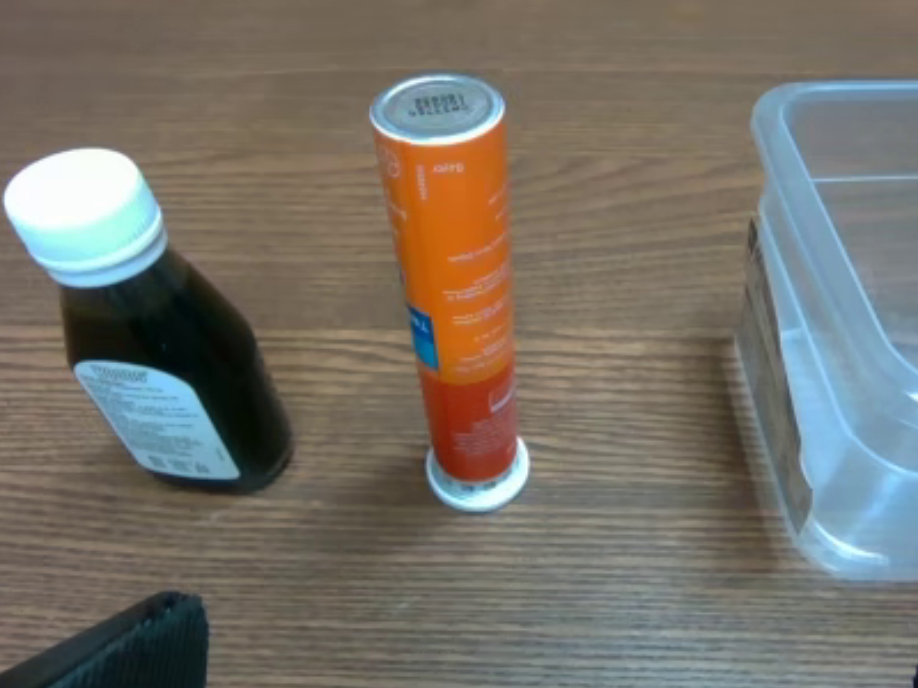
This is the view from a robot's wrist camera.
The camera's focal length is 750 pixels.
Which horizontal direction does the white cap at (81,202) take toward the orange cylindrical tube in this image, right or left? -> right
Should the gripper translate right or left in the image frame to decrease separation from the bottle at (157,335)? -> left
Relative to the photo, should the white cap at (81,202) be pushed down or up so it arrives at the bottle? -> down
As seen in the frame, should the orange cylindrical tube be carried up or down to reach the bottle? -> down
